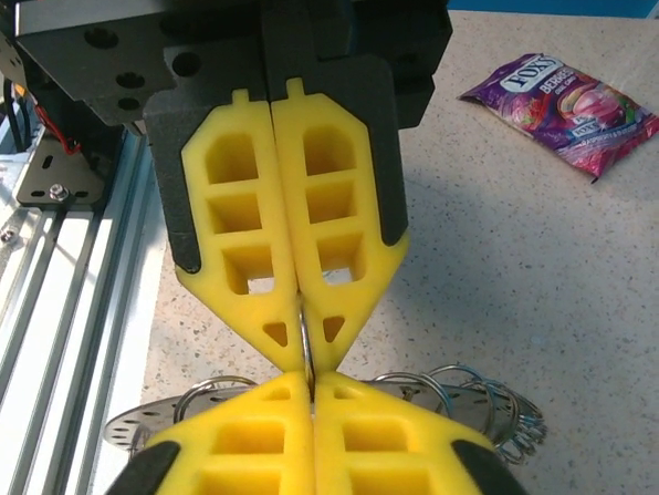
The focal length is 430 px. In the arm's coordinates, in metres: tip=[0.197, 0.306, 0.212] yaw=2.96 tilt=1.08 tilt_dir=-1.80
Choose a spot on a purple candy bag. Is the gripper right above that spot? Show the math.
Purple candy bag: pixel (572, 112)
Where the gripper would land: (282, 485)
Gap right in the image ≈ 0.275 m
Gap up in the image ≈ 0.315 m
Image right, in the arm's axes = (cos(yaw), sin(yaw)) = (cos(2.96), sin(2.96)) = (-0.984, 0.181)
Image up, in the arm's axes = (-sin(yaw), cos(yaw)) = (-0.181, -0.984)
Move = gap right × image right + gap up × image up = 0.275 × (-0.984, 0.181) + 0.315 × (-0.181, -0.984) = (-0.328, -0.260) m
New position = tip + move = (0.197, 0.306) + (-0.328, -0.260) = (-0.131, 0.046) m
Length of the move = √((-0.328)² + (-0.260)²) = 0.419 m
Lined up (within 0.02 m)? 0.419 ≥ 0.02, so no
